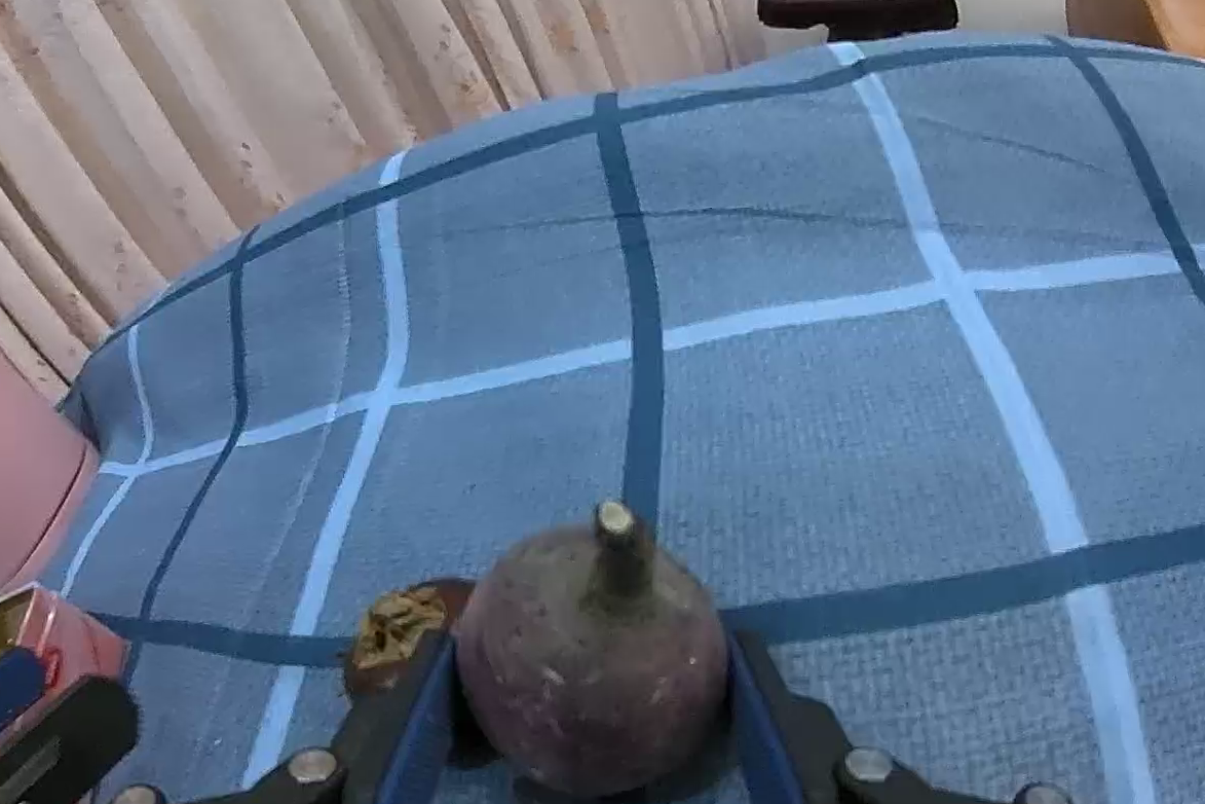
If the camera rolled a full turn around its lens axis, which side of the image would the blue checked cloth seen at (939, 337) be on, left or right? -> right
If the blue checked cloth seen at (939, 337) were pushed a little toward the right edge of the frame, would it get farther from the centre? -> yes
